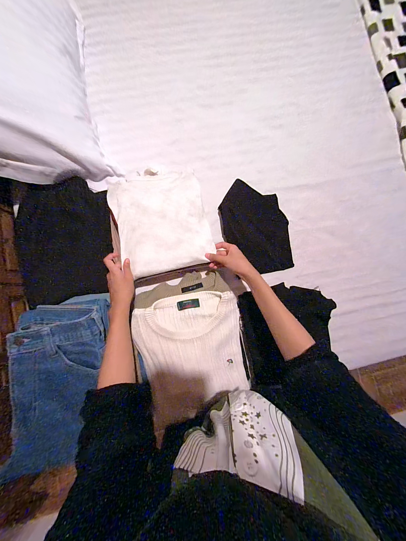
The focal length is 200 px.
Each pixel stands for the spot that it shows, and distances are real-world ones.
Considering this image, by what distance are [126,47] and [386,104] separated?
80.4cm

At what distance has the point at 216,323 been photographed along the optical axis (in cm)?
46.8

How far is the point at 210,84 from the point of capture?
0.61 m

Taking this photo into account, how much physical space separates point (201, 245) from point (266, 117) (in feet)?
1.50

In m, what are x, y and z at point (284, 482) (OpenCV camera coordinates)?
(0.075, 0.194, 0.181)

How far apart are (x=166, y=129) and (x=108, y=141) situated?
0.17 metres

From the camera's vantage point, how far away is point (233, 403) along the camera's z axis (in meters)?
0.30

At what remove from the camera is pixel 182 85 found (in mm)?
600

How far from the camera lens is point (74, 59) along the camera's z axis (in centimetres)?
51.3

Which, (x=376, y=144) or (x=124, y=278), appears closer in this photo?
(x=124, y=278)

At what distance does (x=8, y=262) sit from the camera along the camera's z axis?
50.8 cm

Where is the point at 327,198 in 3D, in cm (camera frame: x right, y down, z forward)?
(37.4, -21.6, 59.5)

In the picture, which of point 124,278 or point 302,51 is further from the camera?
point 302,51

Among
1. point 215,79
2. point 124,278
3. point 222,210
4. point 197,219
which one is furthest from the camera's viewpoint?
point 215,79

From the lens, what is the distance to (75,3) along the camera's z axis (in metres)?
0.57

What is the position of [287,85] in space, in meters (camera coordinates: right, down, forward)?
(0.261, -0.569, 0.609)

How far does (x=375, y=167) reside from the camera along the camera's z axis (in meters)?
0.60

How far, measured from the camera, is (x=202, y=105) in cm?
59.8

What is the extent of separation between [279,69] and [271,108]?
132 mm

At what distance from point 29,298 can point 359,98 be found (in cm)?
111.9

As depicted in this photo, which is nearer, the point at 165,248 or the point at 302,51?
the point at 165,248

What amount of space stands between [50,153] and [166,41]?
0.53m

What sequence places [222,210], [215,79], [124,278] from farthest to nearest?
[215,79] > [222,210] > [124,278]
